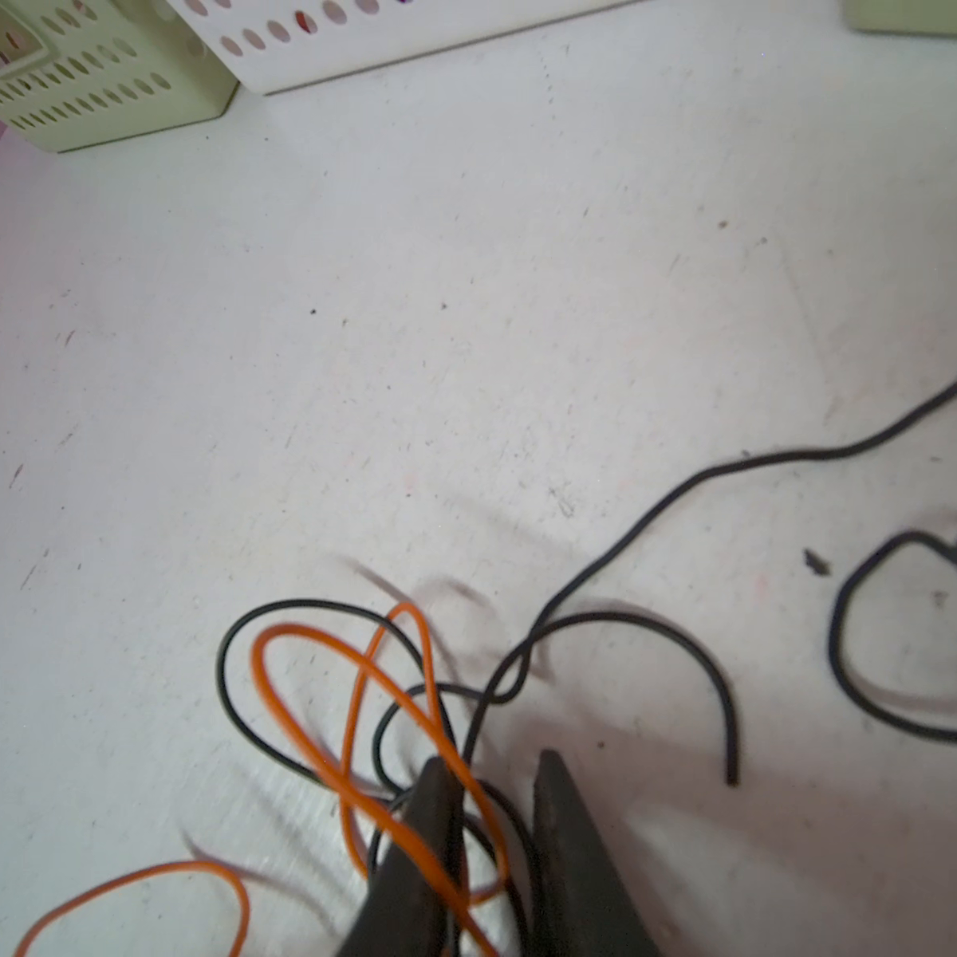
Which half of the photo could you skip when looking for the part of the white basket at (283,45), right or left? -> right
Pushing it toward the image centre, which direction does the pale green basket at (86,71) go: right or left? -> right
